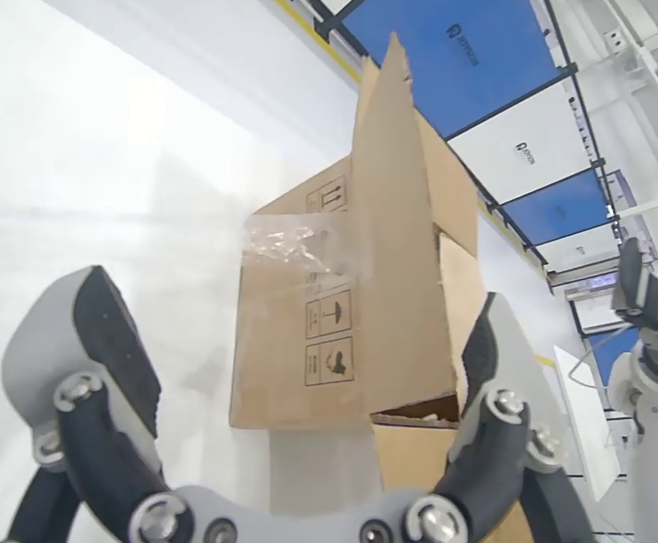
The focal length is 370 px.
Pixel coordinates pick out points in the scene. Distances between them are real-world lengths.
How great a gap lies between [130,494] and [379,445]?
0.203 metres

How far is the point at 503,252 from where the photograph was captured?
4.152 m

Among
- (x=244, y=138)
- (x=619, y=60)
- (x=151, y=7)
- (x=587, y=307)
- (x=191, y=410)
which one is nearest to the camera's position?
(x=191, y=410)

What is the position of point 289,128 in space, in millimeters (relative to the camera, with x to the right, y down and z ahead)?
(-187, -680, 1747)

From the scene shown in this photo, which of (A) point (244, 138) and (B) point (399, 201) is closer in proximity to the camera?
(B) point (399, 201)

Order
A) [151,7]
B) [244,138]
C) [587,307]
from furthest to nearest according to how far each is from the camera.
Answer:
[587,307], [151,7], [244,138]

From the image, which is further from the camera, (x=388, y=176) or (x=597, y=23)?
(x=597, y=23)

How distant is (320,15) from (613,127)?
452.4cm

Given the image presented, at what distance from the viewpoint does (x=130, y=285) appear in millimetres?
310

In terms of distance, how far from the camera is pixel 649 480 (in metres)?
0.397

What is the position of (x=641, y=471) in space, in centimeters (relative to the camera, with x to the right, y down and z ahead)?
(34.5, 22.0, 40.4)

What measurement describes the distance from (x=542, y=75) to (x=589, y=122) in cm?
74.0

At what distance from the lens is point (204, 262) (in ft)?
1.239

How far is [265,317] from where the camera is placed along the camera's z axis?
1.155 ft

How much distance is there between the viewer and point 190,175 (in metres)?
0.398

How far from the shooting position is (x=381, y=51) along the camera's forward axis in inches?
99.51

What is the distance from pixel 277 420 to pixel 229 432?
0.246 ft

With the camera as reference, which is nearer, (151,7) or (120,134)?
(120,134)

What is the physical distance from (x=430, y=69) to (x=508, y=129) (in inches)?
38.49

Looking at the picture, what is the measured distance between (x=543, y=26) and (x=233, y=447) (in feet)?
10.204

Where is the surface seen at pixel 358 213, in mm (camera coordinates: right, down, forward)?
(24, -46, 298)

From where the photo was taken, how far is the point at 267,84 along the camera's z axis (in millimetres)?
1715

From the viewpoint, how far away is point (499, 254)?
3.992m
